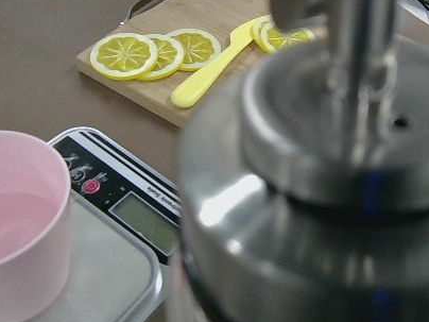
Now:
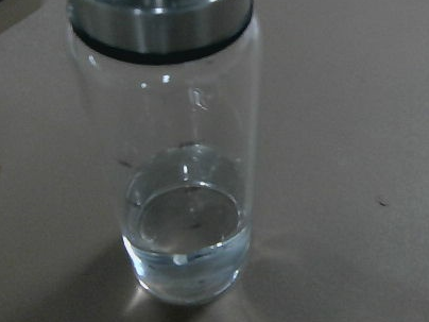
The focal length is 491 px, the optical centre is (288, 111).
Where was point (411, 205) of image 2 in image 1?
out of view
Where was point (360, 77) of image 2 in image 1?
out of view
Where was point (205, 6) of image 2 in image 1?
moved
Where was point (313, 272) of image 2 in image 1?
out of view
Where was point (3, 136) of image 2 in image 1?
out of view
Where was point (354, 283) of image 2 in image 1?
out of view
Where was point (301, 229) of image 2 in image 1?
out of view
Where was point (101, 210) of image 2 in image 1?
out of view
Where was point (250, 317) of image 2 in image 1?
out of view
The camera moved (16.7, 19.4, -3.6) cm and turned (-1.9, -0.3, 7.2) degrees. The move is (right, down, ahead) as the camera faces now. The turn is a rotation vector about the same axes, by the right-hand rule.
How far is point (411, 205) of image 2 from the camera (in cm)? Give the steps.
In image 1: out of view, so can't triangulate
Depth by eye ≈ 28.1 cm
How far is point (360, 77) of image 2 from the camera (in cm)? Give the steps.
In image 1: out of view, so can't triangulate
Depth by eye ≈ 34.9 cm
